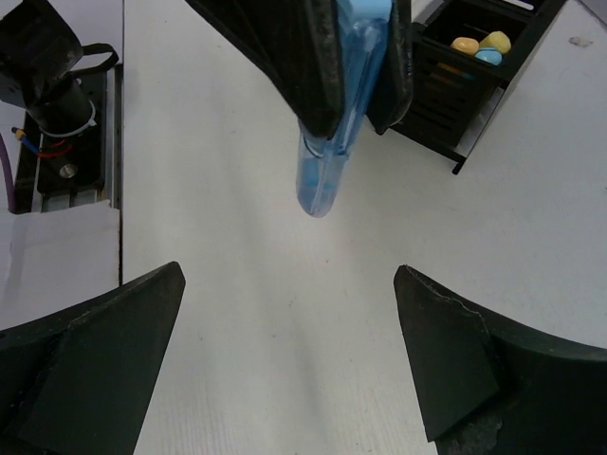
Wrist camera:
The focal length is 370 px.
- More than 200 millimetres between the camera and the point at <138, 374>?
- no
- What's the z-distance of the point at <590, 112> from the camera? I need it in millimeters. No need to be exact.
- 470 millimetres
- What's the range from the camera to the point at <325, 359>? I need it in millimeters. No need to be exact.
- 328 millimetres
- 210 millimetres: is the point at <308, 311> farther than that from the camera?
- yes
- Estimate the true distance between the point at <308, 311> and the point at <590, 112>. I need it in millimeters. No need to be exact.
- 445 millimetres
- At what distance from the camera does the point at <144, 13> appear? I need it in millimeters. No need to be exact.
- 571 millimetres
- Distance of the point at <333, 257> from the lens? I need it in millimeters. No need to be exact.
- 375 millimetres
